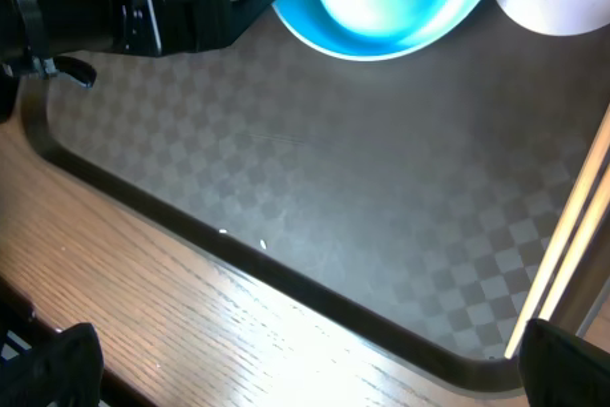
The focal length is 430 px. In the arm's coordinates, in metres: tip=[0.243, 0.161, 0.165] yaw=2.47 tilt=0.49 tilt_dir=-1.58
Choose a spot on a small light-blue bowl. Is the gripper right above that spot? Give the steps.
Small light-blue bowl: at (299, 8)
Spot straight below the gripper: (392, 245)
Gap right in the image ~ -0.046 m
Gap up in the image ~ 0.132 m
Image right, in the arm's axes = (cos(yaw), sin(yaw)) = (cos(2.47), sin(2.47)) = (-0.783, 0.622)
Image up, in the arm's axes = (-sin(yaw), cos(yaw)) = (-0.622, -0.783)
Move = gap right * image right + gap up * image up = -0.046 * (-0.783, 0.622) + 0.132 * (-0.622, -0.783) = (-0.046, -0.132) m
New position = tip + move = (0.243, 0.161) + (-0.046, -0.132) = (0.197, 0.029) m
Length of the move = sqrt((-0.046)**2 + (-0.132)**2) = 0.140 m
Lined up (within 0.02 m)? 0.140 >= 0.02, so no
